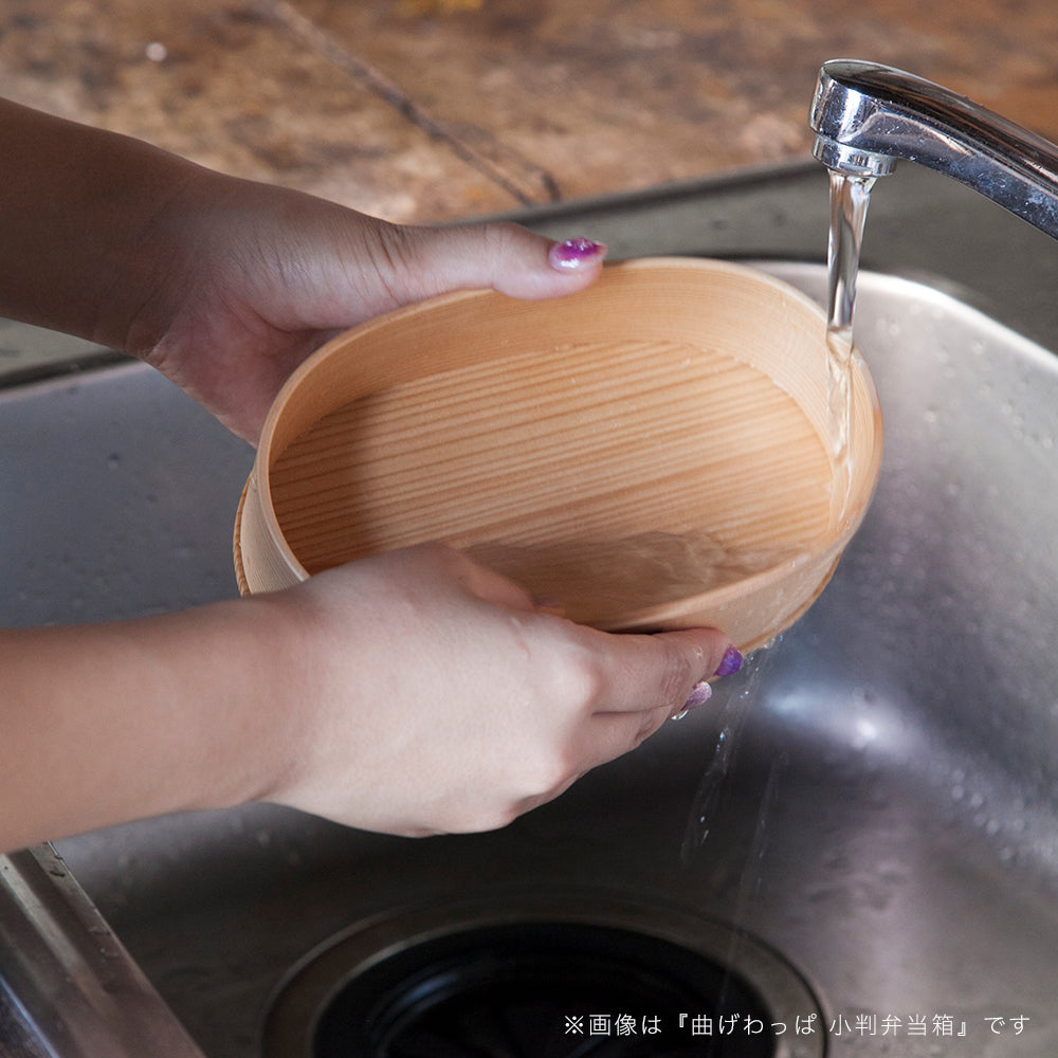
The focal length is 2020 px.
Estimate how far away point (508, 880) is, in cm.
65.1
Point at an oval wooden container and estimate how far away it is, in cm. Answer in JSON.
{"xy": [579, 449], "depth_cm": 56.2}
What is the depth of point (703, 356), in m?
0.573
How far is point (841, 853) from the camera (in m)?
0.662
